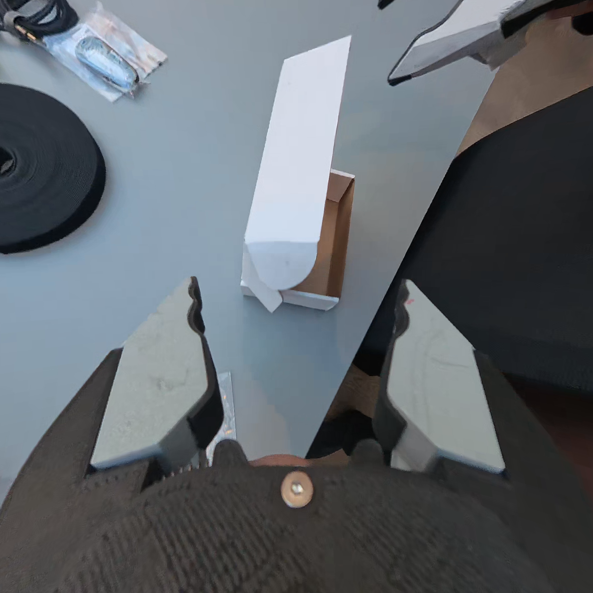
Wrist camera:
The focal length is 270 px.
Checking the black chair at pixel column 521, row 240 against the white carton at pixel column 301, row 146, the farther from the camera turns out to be the black chair.
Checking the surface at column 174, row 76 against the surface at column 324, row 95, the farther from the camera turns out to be the surface at column 174, row 76.
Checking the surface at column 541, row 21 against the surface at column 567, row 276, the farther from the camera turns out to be the surface at column 541, row 21.
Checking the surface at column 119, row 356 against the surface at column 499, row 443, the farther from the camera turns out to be the surface at column 119, row 356.
